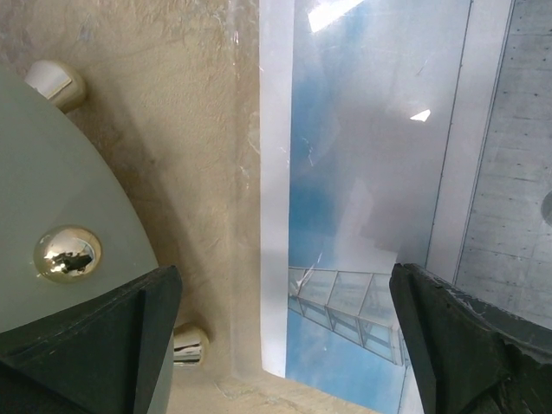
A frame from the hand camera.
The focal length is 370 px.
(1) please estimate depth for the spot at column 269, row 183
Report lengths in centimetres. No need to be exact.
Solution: About 17 centimetres.
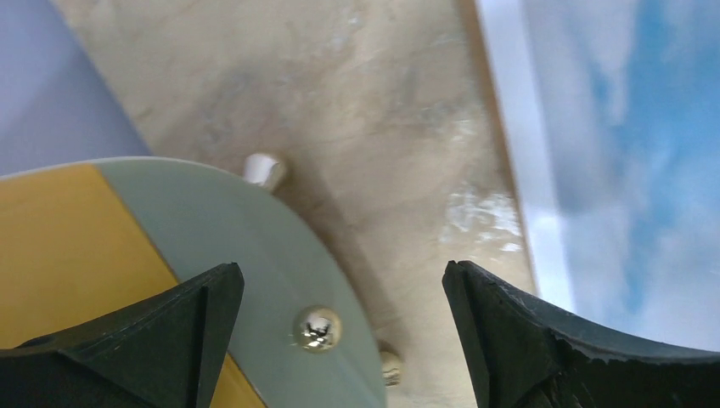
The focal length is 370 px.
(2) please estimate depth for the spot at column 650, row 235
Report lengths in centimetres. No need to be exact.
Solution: About 15 centimetres.
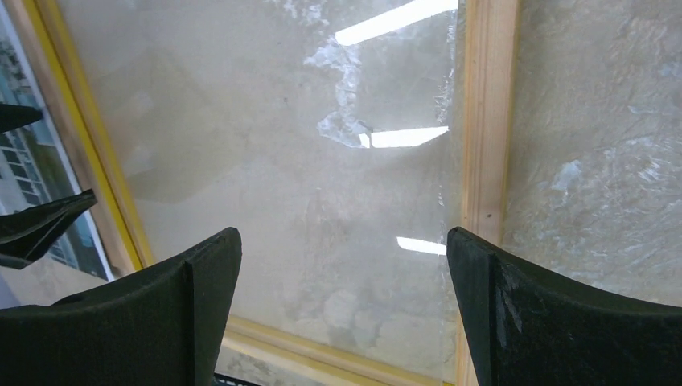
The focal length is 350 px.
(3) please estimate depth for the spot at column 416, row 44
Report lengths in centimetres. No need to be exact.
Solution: About 16 centimetres.
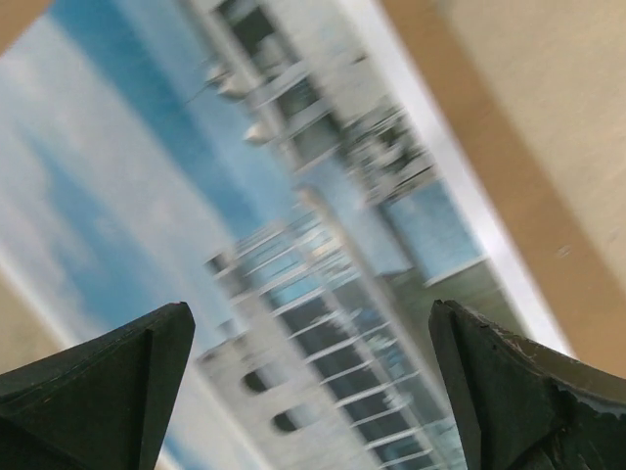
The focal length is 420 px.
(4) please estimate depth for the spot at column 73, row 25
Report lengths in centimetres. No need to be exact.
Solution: About 23 centimetres.
